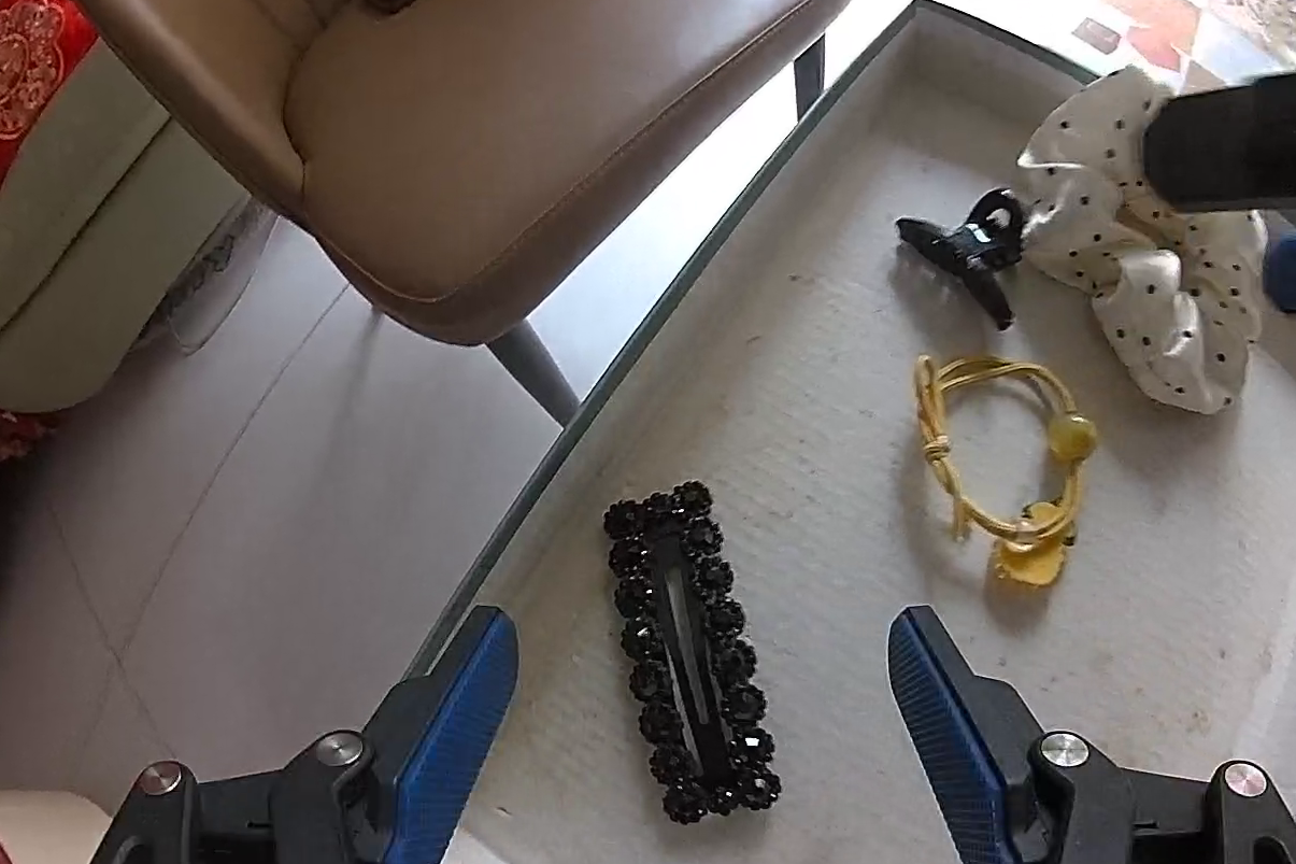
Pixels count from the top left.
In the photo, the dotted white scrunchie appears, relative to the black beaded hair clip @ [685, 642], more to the right.
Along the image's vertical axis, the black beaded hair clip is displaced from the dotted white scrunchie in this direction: down.
